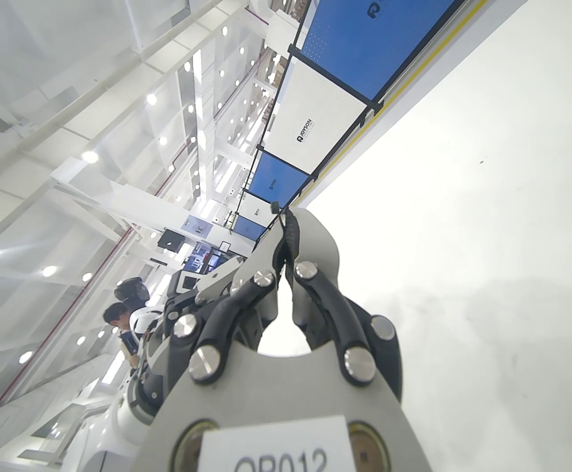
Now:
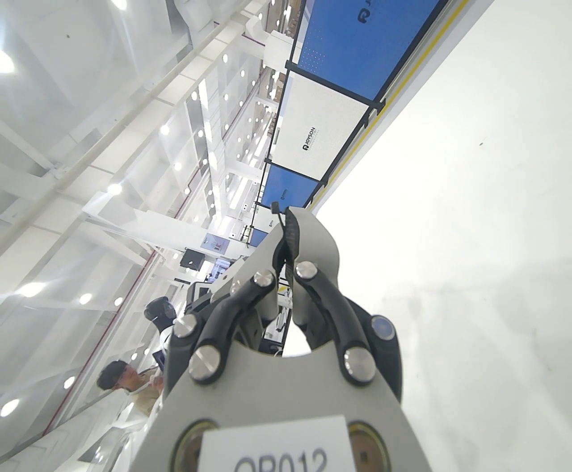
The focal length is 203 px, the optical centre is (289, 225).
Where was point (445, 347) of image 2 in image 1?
[425, 356]
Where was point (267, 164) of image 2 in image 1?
[259, 151]
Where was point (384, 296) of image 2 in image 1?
[367, 299]
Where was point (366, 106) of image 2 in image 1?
[364, 105]
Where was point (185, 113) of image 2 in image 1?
[175, 84]
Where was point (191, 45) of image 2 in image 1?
[189, 10]
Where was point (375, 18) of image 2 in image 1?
[384, 15]
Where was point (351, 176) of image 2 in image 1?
[345, 174]
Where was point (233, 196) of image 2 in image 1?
[219, 180]
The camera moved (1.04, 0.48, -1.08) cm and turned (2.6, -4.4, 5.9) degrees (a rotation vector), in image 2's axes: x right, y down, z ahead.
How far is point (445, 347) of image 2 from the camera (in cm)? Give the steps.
Same point in image 1: (425, 356)
Lens distortion: small
Corrected for the turn = (425, 356) rotated by (-2.6, 4.4, -5.9) degrees = (468, 361)
Disparity in x = 468 - 445 = 23 px
Pixels from centre = 468 - 289 = 179 px
Depth = (focal length * move right - pixels from centre * move ahead) / disparity = (203 * 1.04 - 179 * (-1.08)) / 23 = (211.12 - (-193.32)) / 23 = 404.44 / 23 = 17.6 cm
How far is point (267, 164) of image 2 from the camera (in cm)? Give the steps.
Same point in image 1: (259, 151)
Lens distortion: small
Corrected for the turn = (259, 151) rotated by (-2.6, 4.4, -5.9) degrees = (268, 164)
Disparity in x = 268 - 267 = 1 px, too small to triangulate
Depth by eye: about 331.6 cm
